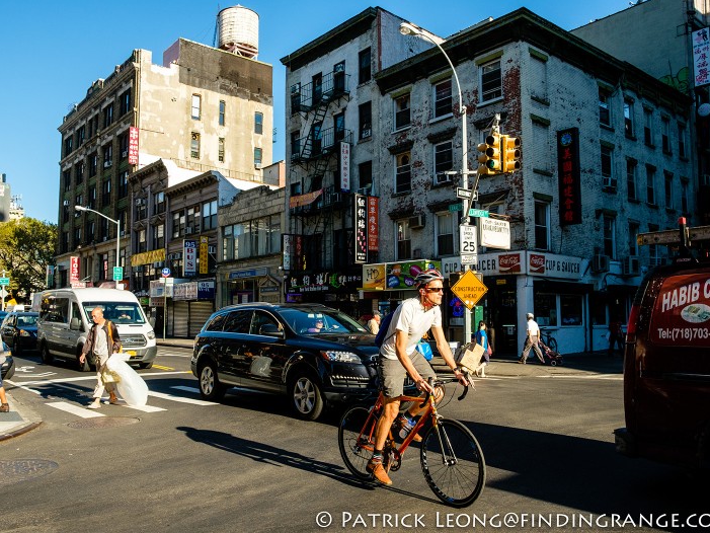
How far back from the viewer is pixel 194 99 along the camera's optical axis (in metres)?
54.6

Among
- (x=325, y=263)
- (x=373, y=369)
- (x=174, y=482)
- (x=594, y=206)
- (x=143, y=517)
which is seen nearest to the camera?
(x=143, y=517)

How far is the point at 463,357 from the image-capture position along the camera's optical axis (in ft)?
18.2

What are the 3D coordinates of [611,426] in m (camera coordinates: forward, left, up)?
(9.22, -3.77, -2.35)

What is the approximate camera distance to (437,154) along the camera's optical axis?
95.7 ft

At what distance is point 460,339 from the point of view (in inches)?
1076

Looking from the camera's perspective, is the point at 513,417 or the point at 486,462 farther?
the point at 513,417

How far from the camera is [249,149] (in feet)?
187

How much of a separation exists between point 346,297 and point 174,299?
1725 cm

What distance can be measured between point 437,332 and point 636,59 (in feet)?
123

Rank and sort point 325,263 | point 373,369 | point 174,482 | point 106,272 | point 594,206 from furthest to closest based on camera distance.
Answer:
point 106,272 → point 325,263 → point 594,206 → point 373,369 → point 174,482

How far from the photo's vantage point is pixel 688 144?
118 feet

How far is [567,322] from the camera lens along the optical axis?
27019mm

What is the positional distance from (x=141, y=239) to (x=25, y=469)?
4714 cm

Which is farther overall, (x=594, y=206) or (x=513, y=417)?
(x=594, y=206)

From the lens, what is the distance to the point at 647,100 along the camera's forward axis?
3284 cm

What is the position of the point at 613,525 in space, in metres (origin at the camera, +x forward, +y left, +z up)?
(4.87, -2.01, -2.01)

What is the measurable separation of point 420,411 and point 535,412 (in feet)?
18.1

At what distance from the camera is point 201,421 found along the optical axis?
32.3ft

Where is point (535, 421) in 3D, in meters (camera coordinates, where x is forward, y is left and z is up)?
(9.64, -2.78, -2.39)

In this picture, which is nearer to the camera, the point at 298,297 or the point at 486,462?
the point at 486,462

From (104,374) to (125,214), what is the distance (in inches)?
1799

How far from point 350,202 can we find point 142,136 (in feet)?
88.7
